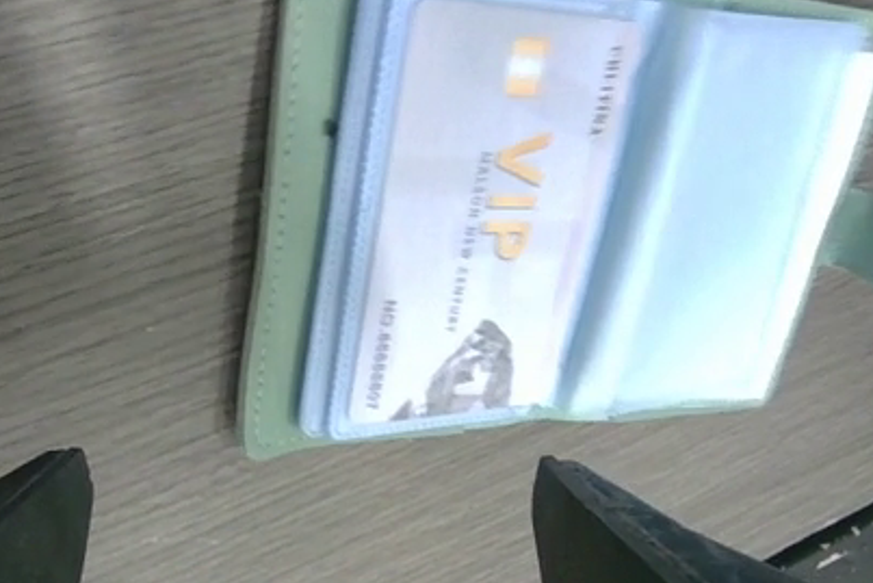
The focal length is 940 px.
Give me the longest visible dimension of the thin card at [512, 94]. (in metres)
approximately 0.086 m
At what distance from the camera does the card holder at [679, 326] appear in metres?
approximately 0.227 m
